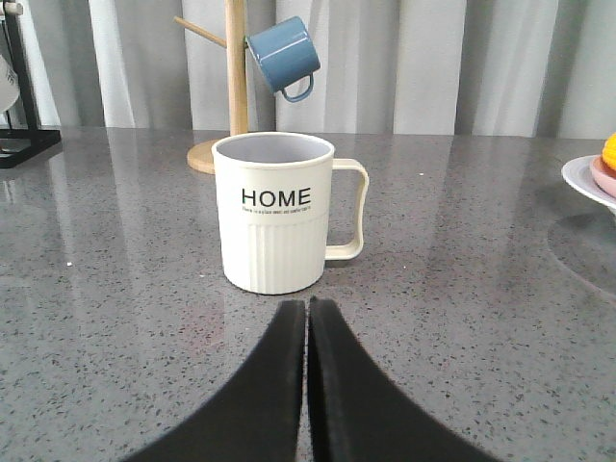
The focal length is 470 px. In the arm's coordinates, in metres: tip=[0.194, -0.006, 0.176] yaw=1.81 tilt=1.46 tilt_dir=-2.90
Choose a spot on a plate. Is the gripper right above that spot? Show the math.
Plate: pixel (592, 182)
Where the gripper would land: below the image
Error right in the image ≈ 0.269 m
Error up in the image ≈ 0.328 m
Image right, in the arm's axes = (cos(yaw), sin(yaw)) = (cos(1.81), sin(1.81)) = (-0.237, 0.972)
Image up, in the arm's axes = (-sin(yaw), cos(yaw)) = (-0.972, -0.237)
Move = error right · image right + error up · image up = 0.269 · (-0.237, 0.972) + 0.328 · (-0.972, -0.237) = (-0.383, 0.184) m
Target = tip + move = (0.194, -0.006) + (-0.383, 0.184) = (-0.189, 0.178) m
Length of the move = √((-0.383)² + 0.184²) = 0.425 m
Lined up (within 0.02 m)? 0.425 ≥ 0.02, so no
